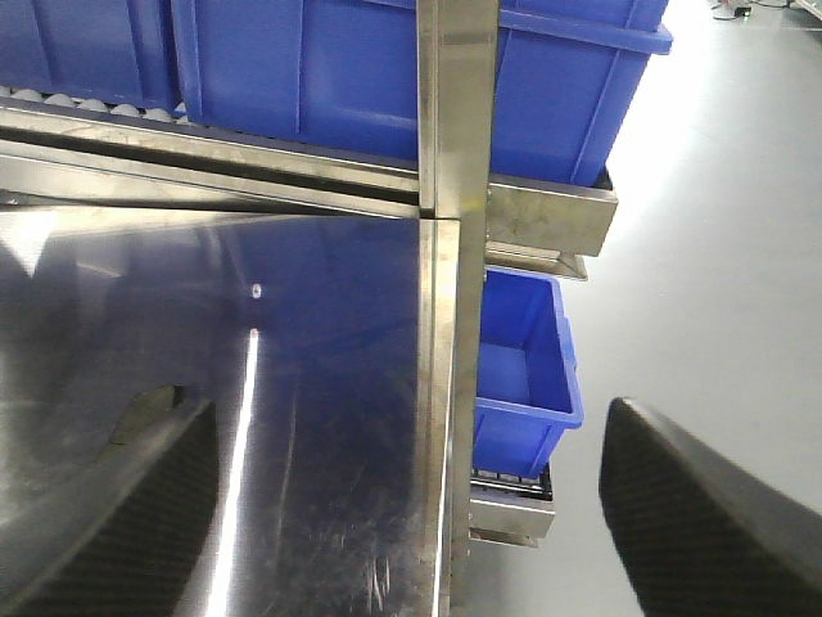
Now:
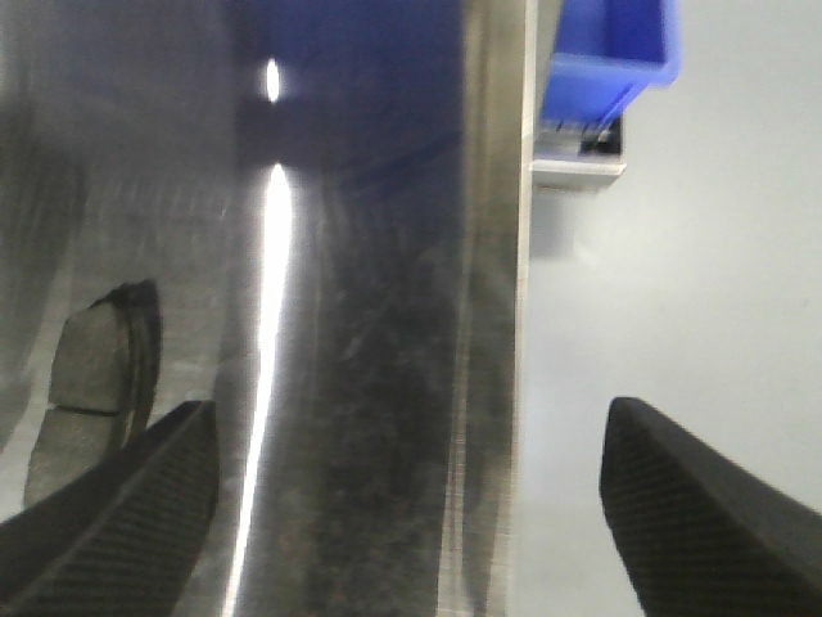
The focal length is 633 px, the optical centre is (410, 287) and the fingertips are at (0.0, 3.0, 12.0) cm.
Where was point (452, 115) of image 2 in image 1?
[407, 310]
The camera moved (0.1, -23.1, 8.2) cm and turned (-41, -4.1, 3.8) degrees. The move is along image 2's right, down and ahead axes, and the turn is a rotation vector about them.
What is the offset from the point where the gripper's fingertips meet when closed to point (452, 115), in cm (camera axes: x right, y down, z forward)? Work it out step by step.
In image 1: (407, 310)
Lens distortion: small
Without the rotation = (407, 310) rotated by (41, 4.1, -3.8) degrees = (444, -226)
Parallax in y = -226 - 115 = -341 px
Pixels from centre = -226 - 287 = -513 px
Depth = (focal length * move down - pixels from centre * move ahead) / parallax = (633 * (-23.1) - (-513) * 8.2) / (-341) = (-14622.3 - (-4206.6)) / (-341) = -10415.7 / (-341) = 30.5 cm
Right of the camera = (x - centre x) * depth / focal length = (452 - 410) * 30.5 / 633 = 2.0 cm
Down from the camera = (y - centre y) * depth / focal length = (115 - 287) * 30.5 / 633 = -8.3 cm
Offset = (right, down, depth) - fingertips = (2.0, -8.3, 30.5) - (0.0, 3.0, 12.0) = (2.0, -11.3, 18.5) cm
Would the fingertips close on that exact spot? no
